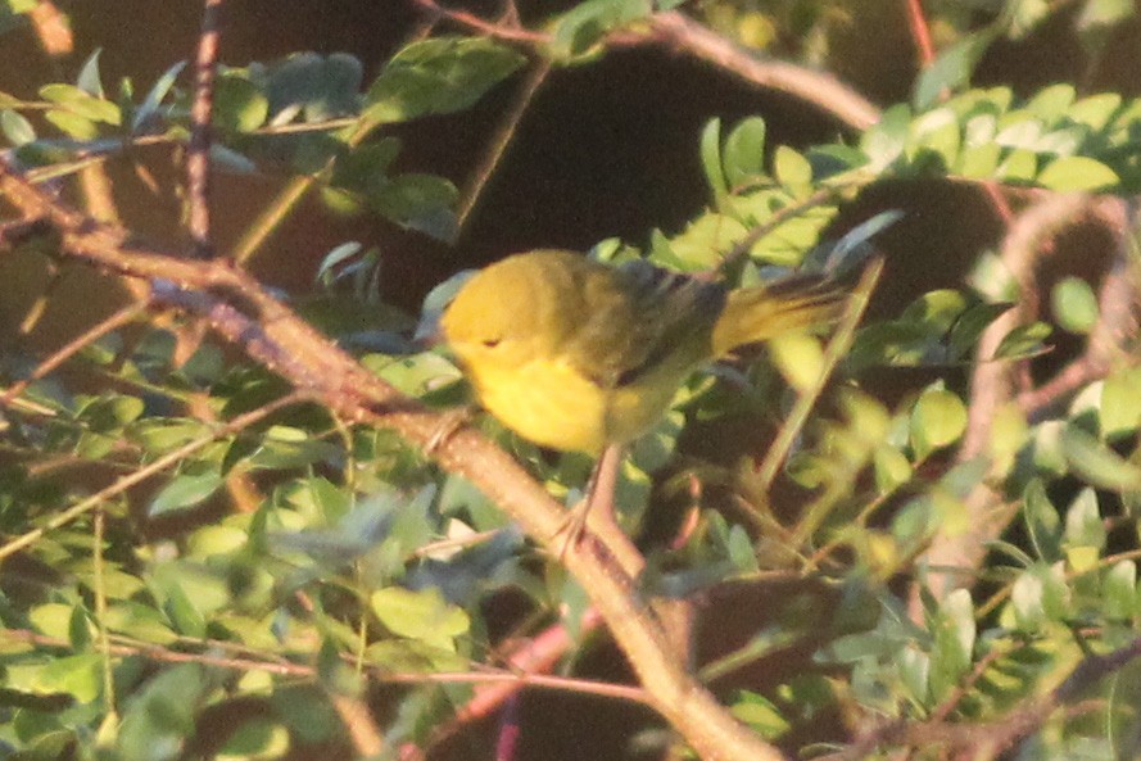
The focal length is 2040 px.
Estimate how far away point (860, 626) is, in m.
0.487
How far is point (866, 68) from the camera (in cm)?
79.9
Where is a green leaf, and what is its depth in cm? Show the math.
Pixel: (438, 77)
Edge pixels: (365, 103), (516, 53)
Size in pixels = √((516 - 365)² + (103 - 53)²) = 159 px
True size ≈ 4.2 cm
Distance from the camera = focal length · true size / size in pixels = 2040 · 4.2 / 159 = 53.9 cm
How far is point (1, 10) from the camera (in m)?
0.559
